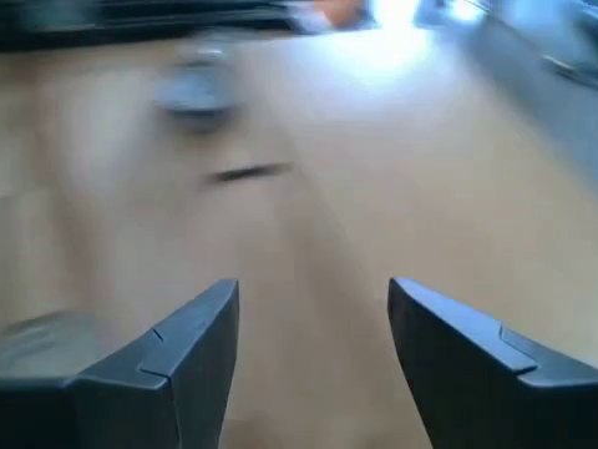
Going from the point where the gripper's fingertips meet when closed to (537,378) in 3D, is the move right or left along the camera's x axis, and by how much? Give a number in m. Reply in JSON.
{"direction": "right", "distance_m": 0.028}

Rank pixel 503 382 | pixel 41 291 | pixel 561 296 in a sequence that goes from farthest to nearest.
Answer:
1. pixel 561 296
2. pixel 41 291
3. pixel 503 382

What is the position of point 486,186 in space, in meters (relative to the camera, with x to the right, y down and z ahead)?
(0.217, -0.044, 0.477)

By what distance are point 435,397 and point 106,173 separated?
1.231 feet

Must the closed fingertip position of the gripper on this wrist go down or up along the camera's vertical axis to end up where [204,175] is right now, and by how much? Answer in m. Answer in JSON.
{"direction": "up", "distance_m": 0.068}

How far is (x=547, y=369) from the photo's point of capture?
0.062 metres

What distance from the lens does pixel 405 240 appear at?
40.6cm

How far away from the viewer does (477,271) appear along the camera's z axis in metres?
0.402

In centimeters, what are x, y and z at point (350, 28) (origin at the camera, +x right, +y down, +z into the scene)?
(8.0, -30.6, 63.3)

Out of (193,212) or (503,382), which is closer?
(503,382)

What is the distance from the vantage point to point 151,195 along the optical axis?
37.8 cm

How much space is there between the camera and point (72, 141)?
1.298 feet

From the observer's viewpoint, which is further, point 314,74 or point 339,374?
point 314,74

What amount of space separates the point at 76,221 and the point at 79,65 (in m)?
0.227

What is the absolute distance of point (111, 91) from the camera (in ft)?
1.469

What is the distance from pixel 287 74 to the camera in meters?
0.531

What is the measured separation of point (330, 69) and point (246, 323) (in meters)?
0.382

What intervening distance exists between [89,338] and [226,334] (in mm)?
257

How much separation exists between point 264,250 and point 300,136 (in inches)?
6.32

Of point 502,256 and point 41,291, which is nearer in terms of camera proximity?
point 41,291

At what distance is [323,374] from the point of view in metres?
0.313

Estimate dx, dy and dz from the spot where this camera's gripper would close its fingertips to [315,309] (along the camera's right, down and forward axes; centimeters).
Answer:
(0.8, 5.3, 23.4)

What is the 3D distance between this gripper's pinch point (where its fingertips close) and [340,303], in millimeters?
248

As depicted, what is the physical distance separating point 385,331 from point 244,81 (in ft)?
1.123

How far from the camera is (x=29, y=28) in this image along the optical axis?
1.485 feet

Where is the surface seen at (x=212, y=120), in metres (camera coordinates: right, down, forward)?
(-0.094, -0.112, 0.433)

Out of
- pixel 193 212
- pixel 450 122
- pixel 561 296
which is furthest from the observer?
pixel 450 122
